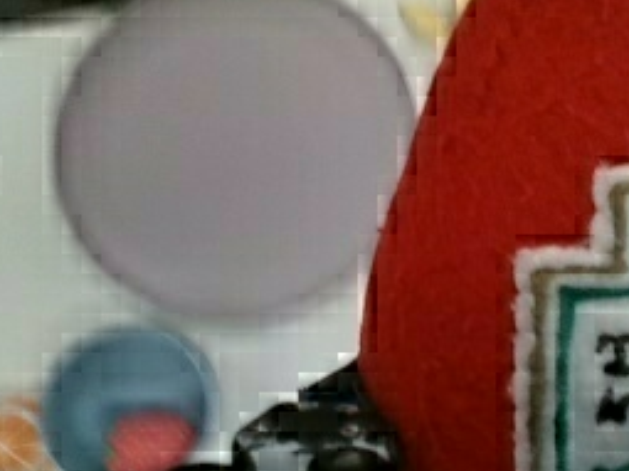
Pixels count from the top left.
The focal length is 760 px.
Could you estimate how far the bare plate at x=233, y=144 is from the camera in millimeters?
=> approx. 507 mm
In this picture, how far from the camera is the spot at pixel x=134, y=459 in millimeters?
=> approx. 536 mm
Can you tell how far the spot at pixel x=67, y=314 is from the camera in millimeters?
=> approx. 534 mm
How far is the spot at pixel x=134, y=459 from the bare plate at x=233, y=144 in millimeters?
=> approx. 229 mm
